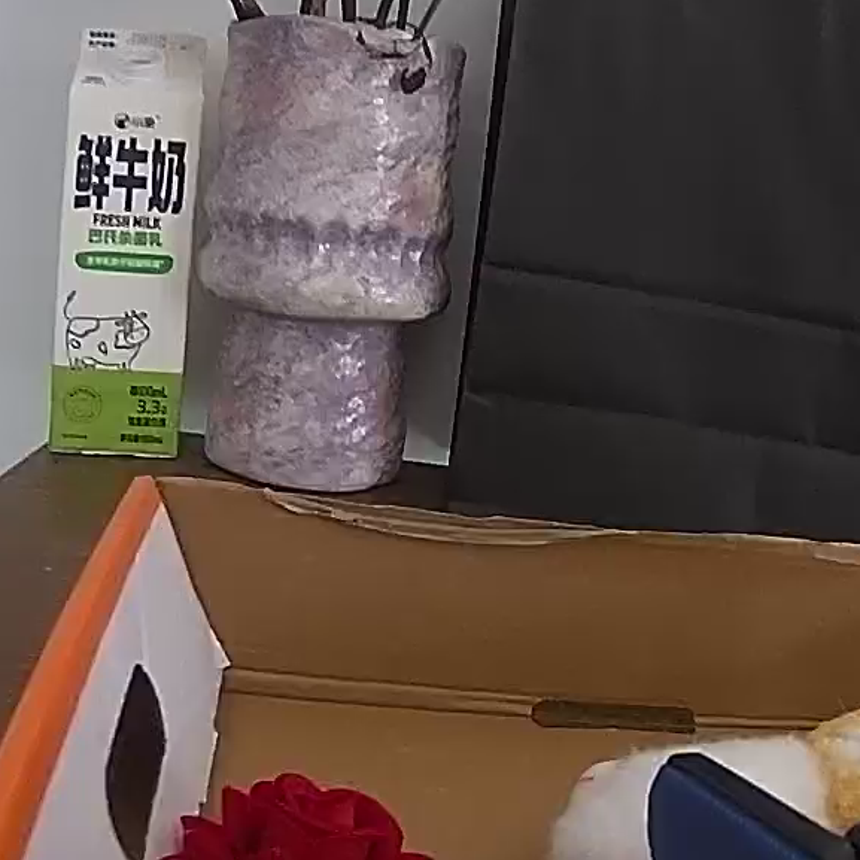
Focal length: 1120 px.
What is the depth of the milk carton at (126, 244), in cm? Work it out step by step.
True span ≈ 7.1 cm
Opposite edges: (59, 240), (191, 249)
Span in pixels = √((191 − 59)² + (249 − 240)²) = 132 px
Distance from the camera = focal length × true span / span in pixels = 1120 × 7.1 / 132 = 60.2 cm
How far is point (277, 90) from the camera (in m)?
0.523
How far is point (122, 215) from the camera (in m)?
0.574
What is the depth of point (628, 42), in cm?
50.7
